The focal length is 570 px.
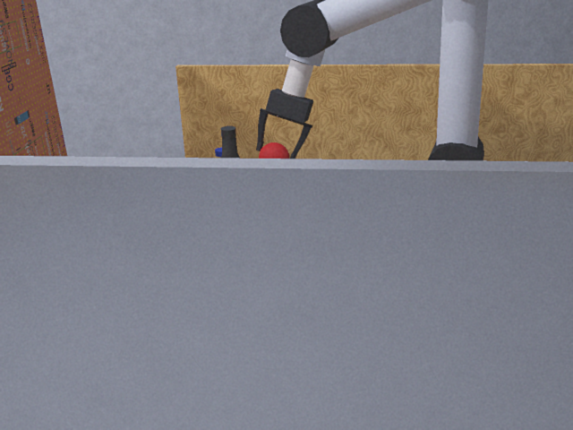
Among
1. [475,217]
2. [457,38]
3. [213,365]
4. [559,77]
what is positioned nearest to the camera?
[475,217]

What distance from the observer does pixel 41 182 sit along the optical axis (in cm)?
45.0

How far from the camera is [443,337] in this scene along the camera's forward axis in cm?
48.3

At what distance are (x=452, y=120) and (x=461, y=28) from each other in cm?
16.6

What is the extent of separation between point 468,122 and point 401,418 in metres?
0.70

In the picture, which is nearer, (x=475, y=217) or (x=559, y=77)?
(x=475, y=217)

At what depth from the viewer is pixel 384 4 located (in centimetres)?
106.4

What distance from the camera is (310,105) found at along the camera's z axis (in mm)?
1231

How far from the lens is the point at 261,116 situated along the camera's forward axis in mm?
1262

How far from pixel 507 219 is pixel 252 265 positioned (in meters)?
0.20

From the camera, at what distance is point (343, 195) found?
1.421 ft

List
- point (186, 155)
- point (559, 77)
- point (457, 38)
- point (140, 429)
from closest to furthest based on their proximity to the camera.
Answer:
1. point (140, 429)
2. point (457, 38)
3. point (559, 77)
4. point (186, 155)

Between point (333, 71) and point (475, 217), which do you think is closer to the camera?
point (475, 217)

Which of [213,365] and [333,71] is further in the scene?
[333,71]

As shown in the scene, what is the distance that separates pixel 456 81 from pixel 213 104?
30.64 inches

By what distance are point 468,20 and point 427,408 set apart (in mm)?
725

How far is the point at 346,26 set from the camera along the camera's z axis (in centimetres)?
112.8

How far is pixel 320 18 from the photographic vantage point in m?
1.13

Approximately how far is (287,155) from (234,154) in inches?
6.14

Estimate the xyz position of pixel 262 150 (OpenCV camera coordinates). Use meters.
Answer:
(-0.053, -0.144, 1.271)

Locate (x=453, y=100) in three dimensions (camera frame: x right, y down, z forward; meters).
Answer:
(0.309, -0.211, 1.062)

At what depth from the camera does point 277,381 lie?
1.706 feet

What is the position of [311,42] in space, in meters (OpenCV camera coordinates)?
(0.050, -0.348, 1.160)
